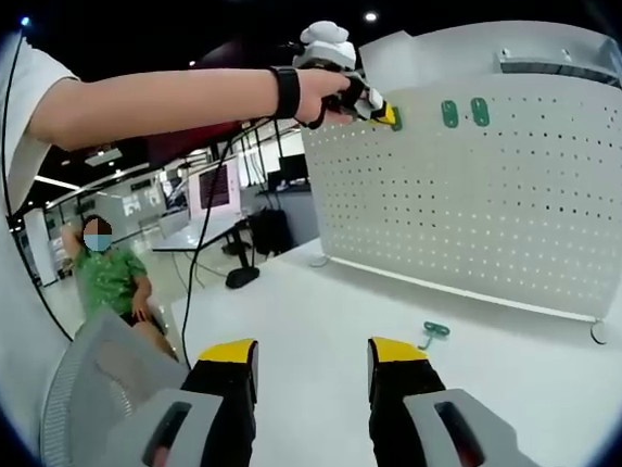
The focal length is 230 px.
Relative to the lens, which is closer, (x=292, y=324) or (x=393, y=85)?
(x=292, y=324)

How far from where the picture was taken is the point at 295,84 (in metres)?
0.193

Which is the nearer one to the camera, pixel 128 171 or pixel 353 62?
pixel 353 62

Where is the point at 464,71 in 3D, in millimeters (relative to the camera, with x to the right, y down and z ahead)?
(1690, -1807, 1629)

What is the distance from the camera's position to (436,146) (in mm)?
310

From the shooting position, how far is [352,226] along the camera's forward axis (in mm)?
522

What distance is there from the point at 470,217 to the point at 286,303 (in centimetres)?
38.4

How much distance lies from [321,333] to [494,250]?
31.7 cm

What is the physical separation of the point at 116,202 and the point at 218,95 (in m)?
6.053

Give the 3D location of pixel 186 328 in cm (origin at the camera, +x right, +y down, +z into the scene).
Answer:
(-26.7, 20.2, 40.8)

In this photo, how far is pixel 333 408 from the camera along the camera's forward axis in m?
0.211

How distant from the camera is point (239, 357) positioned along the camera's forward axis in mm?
83

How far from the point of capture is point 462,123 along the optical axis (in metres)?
0.260

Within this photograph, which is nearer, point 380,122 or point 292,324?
point 380,122

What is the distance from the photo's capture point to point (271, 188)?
2.947 m

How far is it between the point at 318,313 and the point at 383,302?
0.402ft

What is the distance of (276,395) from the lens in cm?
24.2

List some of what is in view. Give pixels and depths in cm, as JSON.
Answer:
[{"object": "white tabletop", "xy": [320, 313], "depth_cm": 40.5}]
